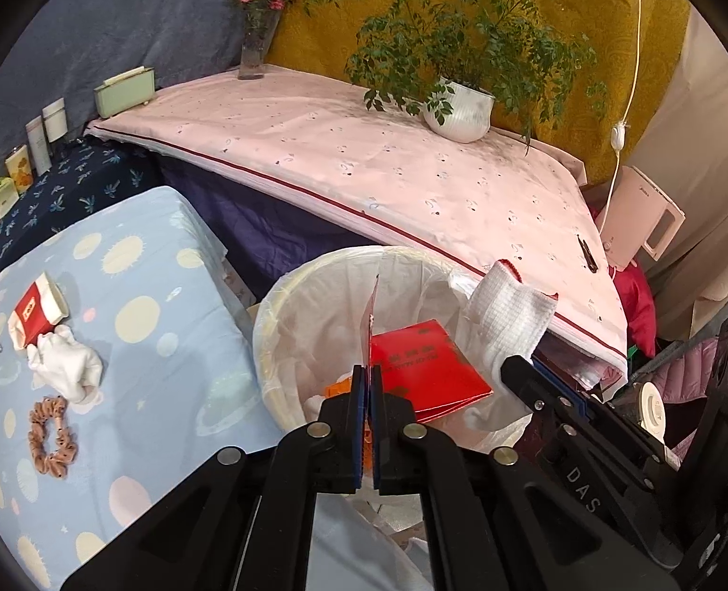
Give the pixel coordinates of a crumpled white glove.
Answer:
(68, 364)

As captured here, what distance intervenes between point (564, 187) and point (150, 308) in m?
0.852

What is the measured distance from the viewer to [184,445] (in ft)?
0.543

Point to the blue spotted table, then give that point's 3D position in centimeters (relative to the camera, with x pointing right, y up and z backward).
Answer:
(144,406), at (-17.8, -9.0, -17.3)

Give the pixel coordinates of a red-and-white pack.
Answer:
(35, 312)

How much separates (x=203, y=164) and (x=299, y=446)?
457 millimetres

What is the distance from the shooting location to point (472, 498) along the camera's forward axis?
0.050m

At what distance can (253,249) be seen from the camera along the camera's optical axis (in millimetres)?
713

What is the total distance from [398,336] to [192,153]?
1.468ft

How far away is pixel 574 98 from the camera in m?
0.498

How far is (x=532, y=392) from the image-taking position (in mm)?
124

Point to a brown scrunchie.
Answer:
[49, 430]

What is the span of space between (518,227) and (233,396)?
42.2 cm

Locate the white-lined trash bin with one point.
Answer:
[272, 312]

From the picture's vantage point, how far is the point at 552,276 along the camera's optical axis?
0.323 metres

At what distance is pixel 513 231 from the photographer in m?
0.371

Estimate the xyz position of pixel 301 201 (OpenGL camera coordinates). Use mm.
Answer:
(-79, 119, -348)

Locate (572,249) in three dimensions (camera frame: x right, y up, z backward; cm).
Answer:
(35.4, 7.8, -39.8)

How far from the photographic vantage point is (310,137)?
43.7 centimetres

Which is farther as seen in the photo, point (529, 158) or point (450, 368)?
point (529, 158)

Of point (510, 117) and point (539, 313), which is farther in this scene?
point (510, 117)

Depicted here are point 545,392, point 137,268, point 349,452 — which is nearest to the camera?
point 349,452

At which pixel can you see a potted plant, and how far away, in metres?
(461,111), 0.507 metres
